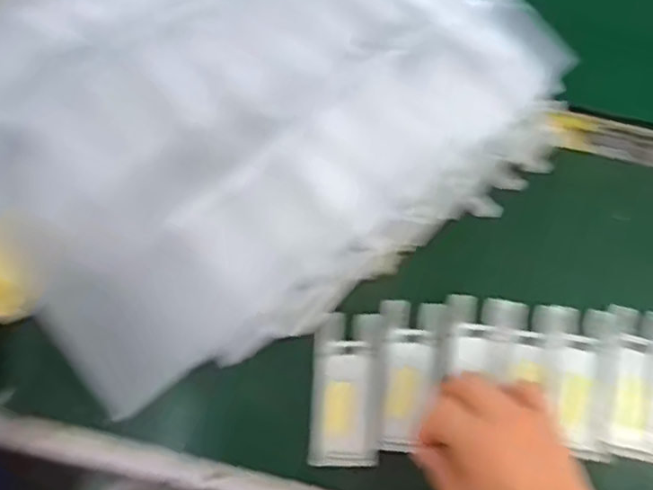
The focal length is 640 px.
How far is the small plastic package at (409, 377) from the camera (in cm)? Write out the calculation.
Endpoints: (421, 304), (397, 451)
Actual size ≈ 11.1 cm
Size in the image = sqrt((421 - 397)^2 + (451 - 304)^2) = 149 px
Distance from the camera = focal length * actual size / size in the image = 640 * 11.1 / 149 = 47.7 cm
